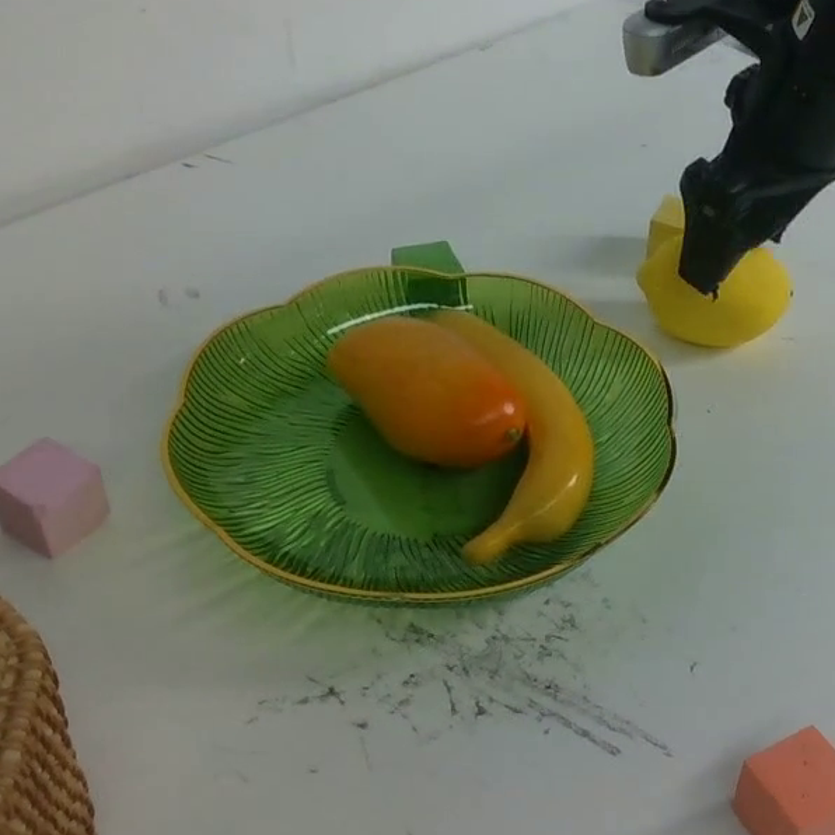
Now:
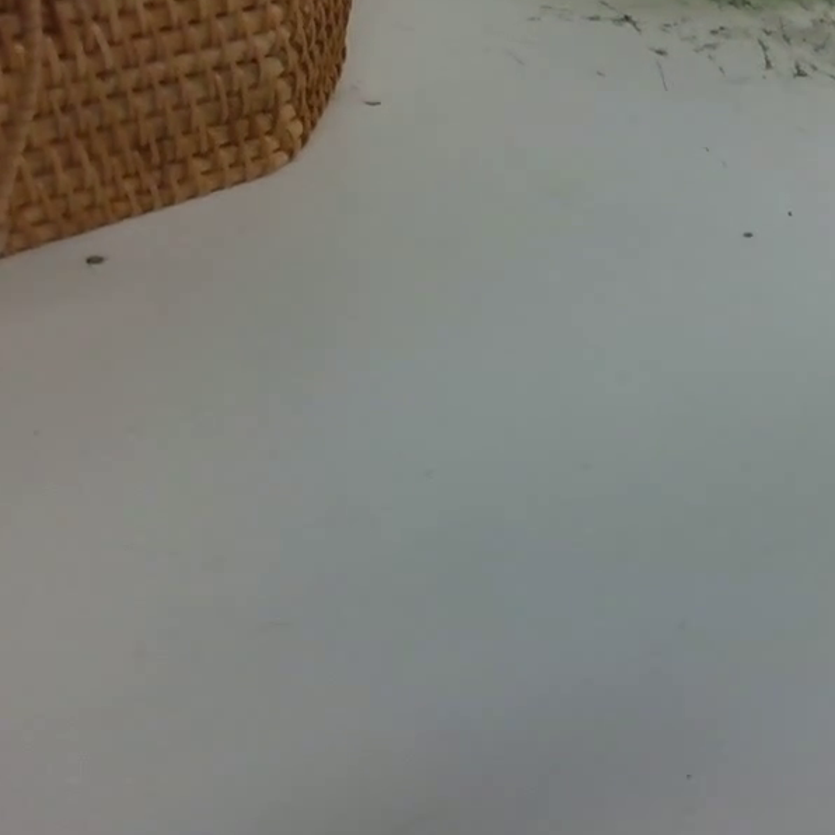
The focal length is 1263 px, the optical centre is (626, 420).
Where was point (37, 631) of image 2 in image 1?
out of view
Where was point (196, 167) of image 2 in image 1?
out of view
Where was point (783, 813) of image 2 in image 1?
out of view
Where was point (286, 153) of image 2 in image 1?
out of view
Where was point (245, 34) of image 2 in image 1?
out of view
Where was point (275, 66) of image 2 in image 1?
out of view
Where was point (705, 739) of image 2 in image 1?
out of view
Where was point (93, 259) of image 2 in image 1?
out of view
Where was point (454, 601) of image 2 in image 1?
out of view
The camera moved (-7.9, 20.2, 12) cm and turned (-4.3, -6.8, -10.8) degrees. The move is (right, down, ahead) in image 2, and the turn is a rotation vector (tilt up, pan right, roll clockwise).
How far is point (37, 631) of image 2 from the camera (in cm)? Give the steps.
In image 1: out of view, so can't triangulate
Estimated depth ~ 24.0 cm
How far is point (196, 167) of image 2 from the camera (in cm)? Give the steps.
In image 1: out of view, so can't triangulate
Estimated depth ~ 33.0 cm
